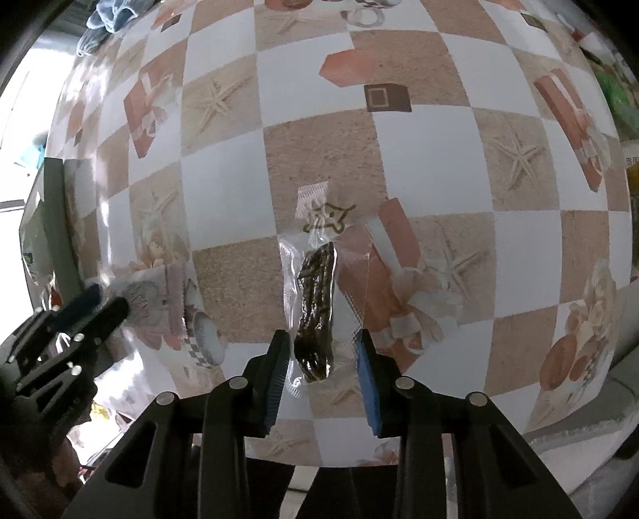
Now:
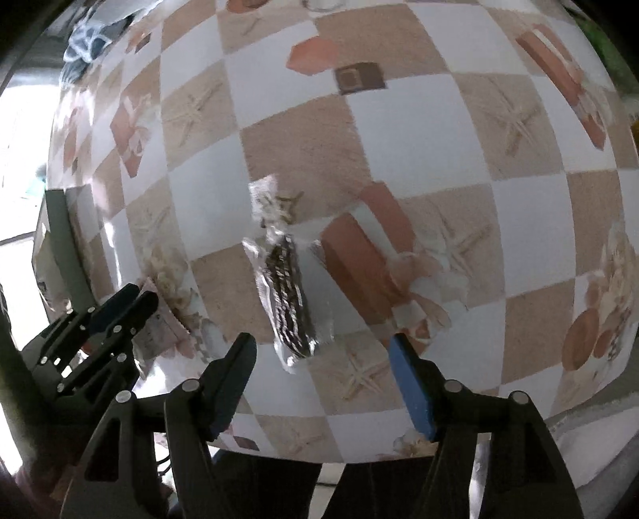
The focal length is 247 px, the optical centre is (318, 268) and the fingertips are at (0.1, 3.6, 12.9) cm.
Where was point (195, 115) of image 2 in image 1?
[218, 105]
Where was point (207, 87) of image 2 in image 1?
[234, 79]
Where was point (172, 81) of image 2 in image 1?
[198, 66]
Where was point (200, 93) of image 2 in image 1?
[227, 83]
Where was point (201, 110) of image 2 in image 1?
[226, 101]
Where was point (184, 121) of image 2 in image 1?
[205, 109]
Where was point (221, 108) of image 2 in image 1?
[247, 103]
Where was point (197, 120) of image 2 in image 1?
[220, 110]
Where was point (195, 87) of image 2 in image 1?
[221, 76]
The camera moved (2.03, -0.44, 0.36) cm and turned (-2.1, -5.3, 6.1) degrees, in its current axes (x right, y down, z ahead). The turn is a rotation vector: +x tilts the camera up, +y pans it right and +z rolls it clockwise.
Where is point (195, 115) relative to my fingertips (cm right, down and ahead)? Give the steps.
In image 1: (218, 105)
Lens distortion: too large to triangulate
Depth ≈ 15.6 cm
Right of the camera ≈ -10.2 cm
Down from the camera ≈ -12.7 cm
From the fingertips = (right, down, depth) - fingertips = (-10.2, -12.7, 15.6) - (0.1, 3.6, 12.9) = (-10.3, -16.3, 2.7) cm
Between the fingers? no
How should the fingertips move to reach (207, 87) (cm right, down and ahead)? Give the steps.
In image 1: (234, 79)
Lens distortion: too large to triangulate
Depth ≈ 14.8 cm
Right of the camera ≈ -9.3 cm
Down from the camera ≈ -15.2 cm
From the fingertips = (right, down, depth) - fingertips = (-9.3, -15.2, 14.8) - (0.1, 3.6, 12.9) = (-9.4, -18.8, 1.9) cm
Between the fingers? no
